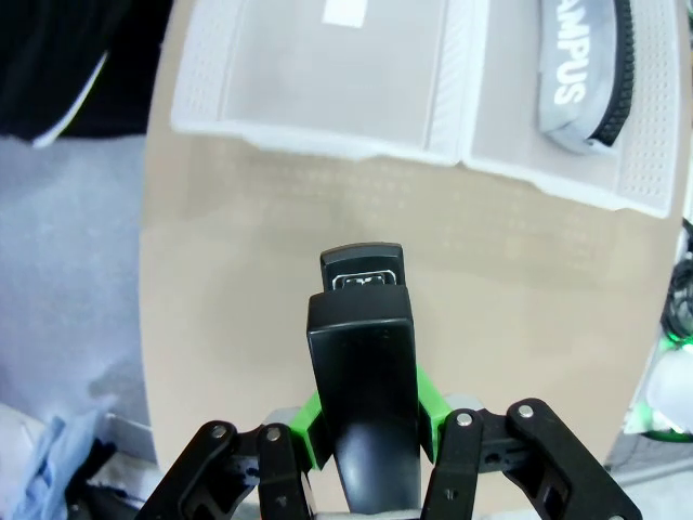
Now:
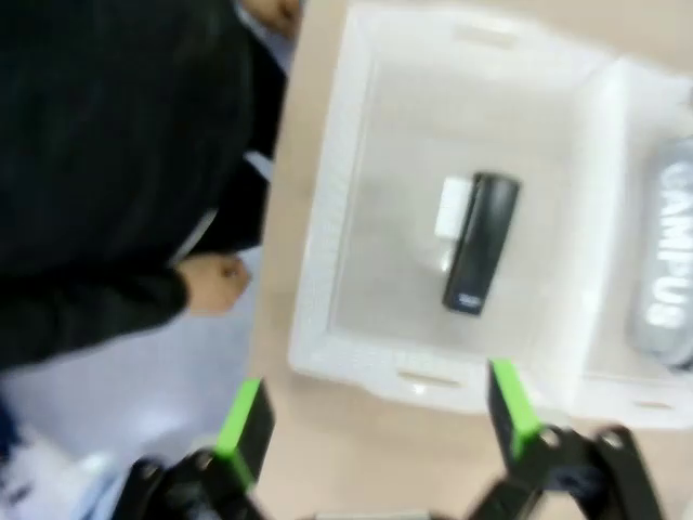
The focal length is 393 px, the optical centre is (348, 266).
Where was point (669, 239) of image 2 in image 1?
[566, 31]
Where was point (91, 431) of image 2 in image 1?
[36, 373]
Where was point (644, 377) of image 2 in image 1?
[565, 175]
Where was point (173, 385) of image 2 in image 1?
[109, 306]
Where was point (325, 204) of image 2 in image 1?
out of view
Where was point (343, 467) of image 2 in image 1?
[244, 278]
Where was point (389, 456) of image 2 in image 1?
[290, 259]
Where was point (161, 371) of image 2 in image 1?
[96, 293]
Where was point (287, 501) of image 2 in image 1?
[190, 332]
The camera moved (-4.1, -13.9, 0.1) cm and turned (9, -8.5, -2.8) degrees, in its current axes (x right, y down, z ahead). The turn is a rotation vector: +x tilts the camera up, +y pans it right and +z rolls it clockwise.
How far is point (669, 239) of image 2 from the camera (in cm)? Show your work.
Match in image 1: (566, 31)
Lens distortion: too large to triangulate
Depth ≈ 27.2 cm
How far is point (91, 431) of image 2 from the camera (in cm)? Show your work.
Match in image 1: (36, 373)
Lens distortion: too large to triangulate
Depth ≈ 151.1 cm
